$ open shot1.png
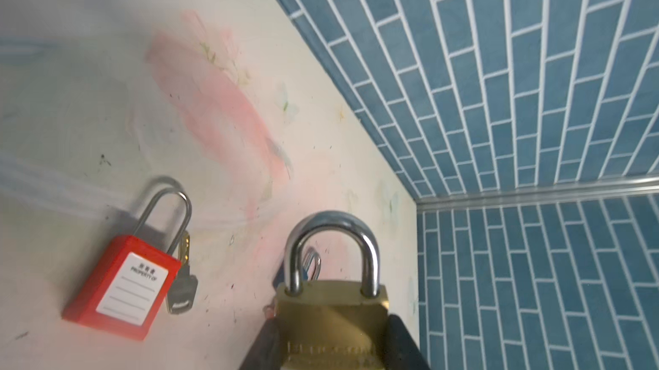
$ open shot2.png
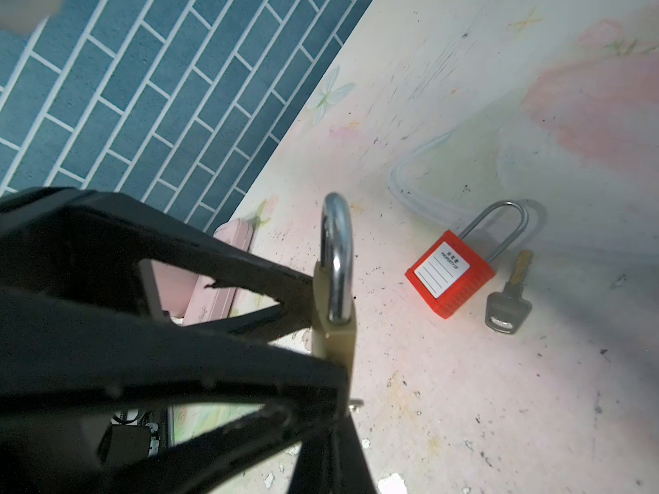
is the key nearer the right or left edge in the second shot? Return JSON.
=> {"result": "right"}
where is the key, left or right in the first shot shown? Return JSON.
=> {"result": "left"}
